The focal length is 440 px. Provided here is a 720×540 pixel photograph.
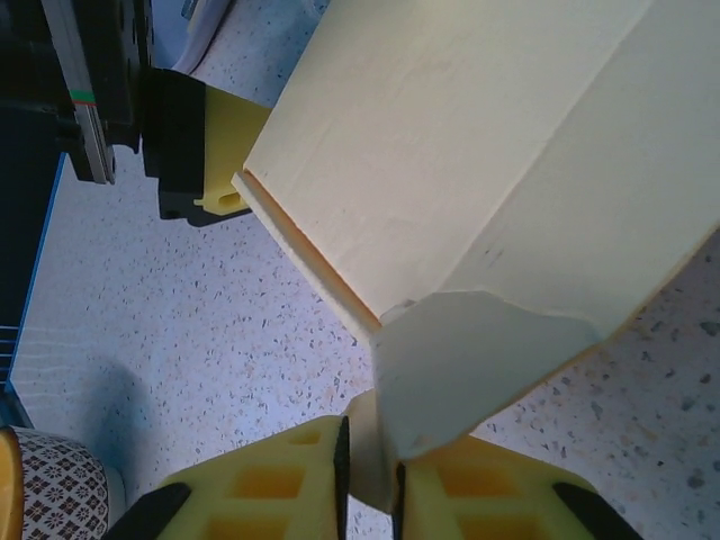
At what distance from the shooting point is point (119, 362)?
31.5 cm

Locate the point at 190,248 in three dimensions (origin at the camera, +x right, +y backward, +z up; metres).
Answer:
(-0.106, -0.272, 0.016)

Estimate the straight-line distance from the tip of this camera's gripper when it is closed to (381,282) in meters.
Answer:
0.038

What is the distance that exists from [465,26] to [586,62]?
34 mm

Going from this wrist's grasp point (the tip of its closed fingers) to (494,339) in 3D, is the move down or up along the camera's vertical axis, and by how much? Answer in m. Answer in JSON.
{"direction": "up", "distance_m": 0.023}

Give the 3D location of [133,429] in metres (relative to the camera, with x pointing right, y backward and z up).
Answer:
(-0.148, -0.284, -0.101)

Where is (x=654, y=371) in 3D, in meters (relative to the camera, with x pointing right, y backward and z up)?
(0.071, -0.106, -0.024)

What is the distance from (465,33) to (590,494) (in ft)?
0.326

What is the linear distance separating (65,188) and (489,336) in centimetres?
56.0

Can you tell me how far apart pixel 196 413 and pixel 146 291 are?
110 mm

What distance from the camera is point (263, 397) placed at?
202 mm

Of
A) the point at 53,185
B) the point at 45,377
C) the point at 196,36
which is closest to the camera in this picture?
the point at 196,36

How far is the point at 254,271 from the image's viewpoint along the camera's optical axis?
0.729 ft

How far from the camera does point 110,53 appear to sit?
0.104 meters

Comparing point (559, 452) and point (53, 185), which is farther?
point (53, 185)

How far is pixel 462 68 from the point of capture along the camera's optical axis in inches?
4.10

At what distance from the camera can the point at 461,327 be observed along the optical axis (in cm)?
8.8

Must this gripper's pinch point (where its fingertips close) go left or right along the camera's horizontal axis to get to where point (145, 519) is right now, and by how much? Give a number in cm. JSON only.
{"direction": "left", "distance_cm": 2.8}

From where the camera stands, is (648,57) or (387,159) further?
(387,159)

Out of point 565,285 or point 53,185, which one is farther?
point 53,185

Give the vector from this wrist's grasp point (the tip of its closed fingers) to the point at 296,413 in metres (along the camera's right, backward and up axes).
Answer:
(-0.029, -0.093, -0.024)

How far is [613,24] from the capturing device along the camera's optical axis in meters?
0.082

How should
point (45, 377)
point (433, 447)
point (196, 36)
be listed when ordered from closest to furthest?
1. point (433, 447)
2. point (196, 36)
3. point (45, 377)

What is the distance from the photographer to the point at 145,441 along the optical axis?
0.884ft

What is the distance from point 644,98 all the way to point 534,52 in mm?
26

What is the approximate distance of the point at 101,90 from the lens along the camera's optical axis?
0.113 metres

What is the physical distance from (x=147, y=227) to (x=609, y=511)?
0.332m
